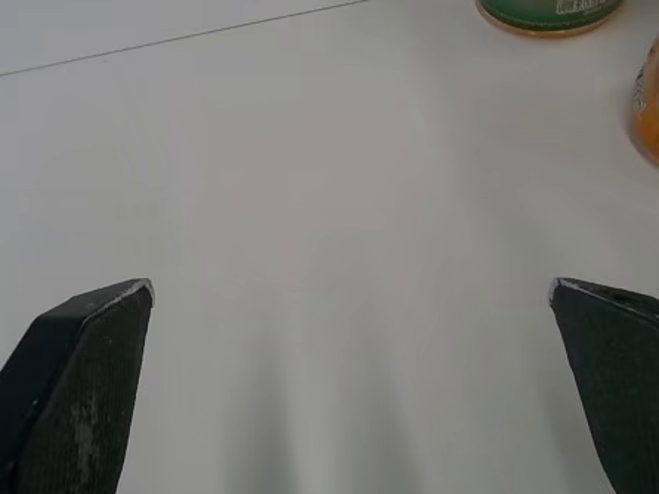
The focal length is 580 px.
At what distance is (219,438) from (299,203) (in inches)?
3.38

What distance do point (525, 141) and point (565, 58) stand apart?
4.8 cm

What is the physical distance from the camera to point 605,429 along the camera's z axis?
8.7cm

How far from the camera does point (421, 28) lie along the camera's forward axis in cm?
25.7

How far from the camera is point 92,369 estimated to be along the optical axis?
0.072 m

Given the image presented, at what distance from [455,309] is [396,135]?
0.077 meters

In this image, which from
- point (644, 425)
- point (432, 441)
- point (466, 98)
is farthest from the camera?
point (466, 98)

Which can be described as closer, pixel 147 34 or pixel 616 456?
pixel 616 456

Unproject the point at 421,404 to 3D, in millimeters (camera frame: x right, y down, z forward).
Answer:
(25, 43, 162)

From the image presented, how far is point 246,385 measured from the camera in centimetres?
17.0

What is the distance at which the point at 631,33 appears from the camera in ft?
0.773

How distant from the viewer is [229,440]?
6.36 inches

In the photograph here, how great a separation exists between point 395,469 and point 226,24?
21.9 cm

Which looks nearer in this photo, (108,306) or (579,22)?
(108,306)

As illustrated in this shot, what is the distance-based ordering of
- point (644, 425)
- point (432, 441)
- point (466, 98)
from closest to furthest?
point (644, 425), point (432, 441), point (466, 98)

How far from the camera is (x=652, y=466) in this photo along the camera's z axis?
75mm

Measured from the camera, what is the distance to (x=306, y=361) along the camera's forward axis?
0.173 m

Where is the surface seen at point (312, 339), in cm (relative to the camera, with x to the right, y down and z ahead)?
(-0.5, 2.8, 17.7)

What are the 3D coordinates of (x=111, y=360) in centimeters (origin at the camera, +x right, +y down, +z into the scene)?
(-3.0, 1.6, 7.9)

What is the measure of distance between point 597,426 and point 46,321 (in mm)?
80

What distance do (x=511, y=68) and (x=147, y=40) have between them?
0.562 feet

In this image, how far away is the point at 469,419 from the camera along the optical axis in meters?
0.157

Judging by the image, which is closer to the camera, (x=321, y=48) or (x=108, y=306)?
(x=108, y=306)
